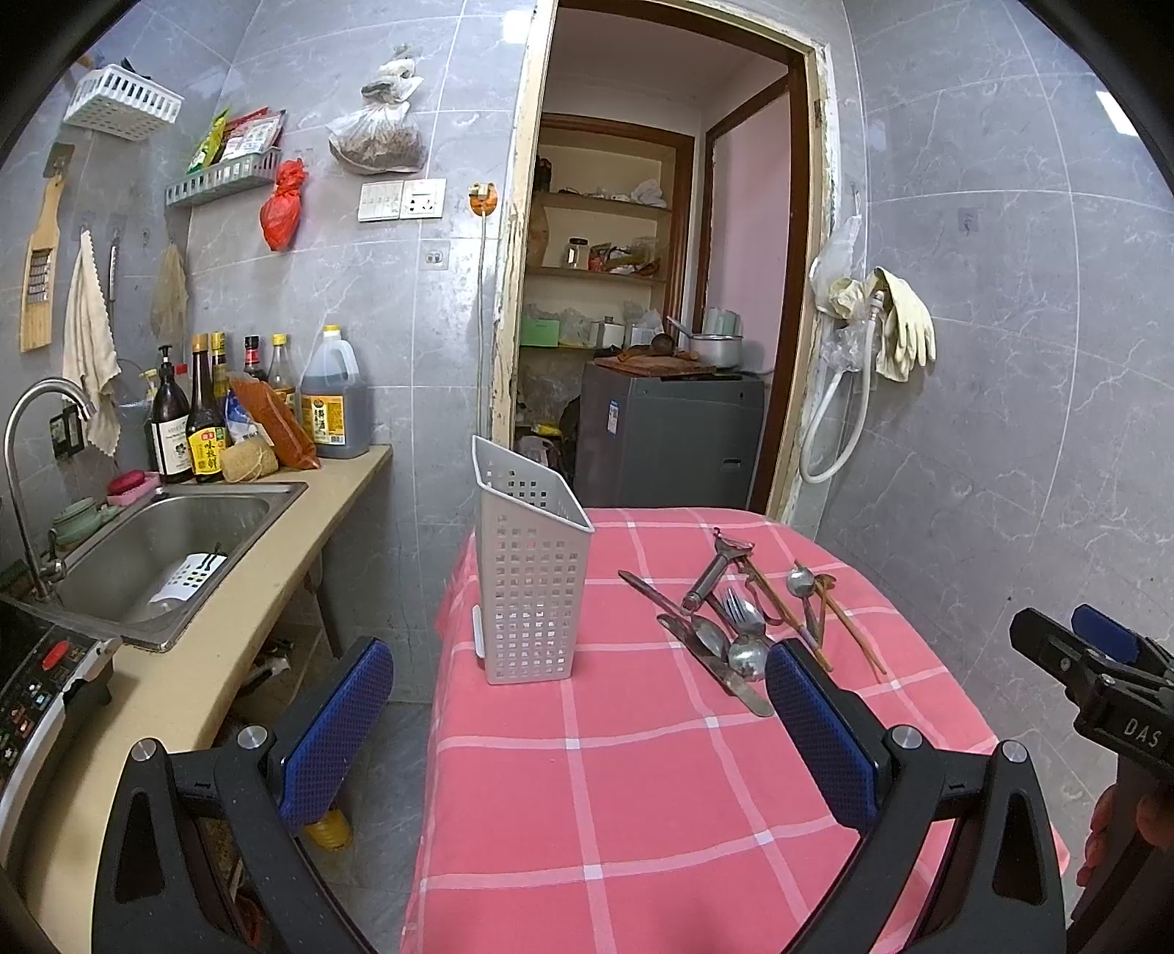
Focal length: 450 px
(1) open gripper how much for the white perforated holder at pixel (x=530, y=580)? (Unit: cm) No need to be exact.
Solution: Roughly 7 centimetres.
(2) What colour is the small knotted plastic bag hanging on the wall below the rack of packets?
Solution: Red
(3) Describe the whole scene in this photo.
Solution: This is a small kitchen with grey marbled wall tiles, a counter with a sink and bottles on the left, and a table covered with a checked cloth in the middle. A tall perforated holder and a loose pile of cutlery and utensils sit on the table, with gripper jaws in the foreground. Behind the table, an open doorway shows shelves and a dark grey appliance with a pot on top.
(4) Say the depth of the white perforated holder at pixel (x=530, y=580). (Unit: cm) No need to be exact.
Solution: About 30 centimetres from the camera.
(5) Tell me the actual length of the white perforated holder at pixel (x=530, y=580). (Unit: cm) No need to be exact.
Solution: It measures roughly 18 centimetres.
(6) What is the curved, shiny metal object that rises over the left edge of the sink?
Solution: It is a faucet.
